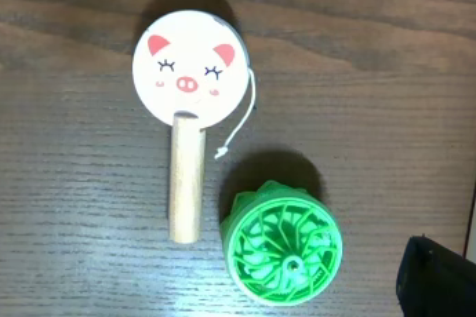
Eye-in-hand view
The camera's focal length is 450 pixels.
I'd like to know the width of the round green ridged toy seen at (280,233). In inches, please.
About 2.0 inches.

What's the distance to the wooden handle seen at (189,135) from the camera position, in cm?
The depth is 19.1 centimeters.

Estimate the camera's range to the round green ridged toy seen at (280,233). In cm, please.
19.0 centimeters or so.

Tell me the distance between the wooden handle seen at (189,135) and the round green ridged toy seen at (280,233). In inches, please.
They're about 2.2 inches apart.

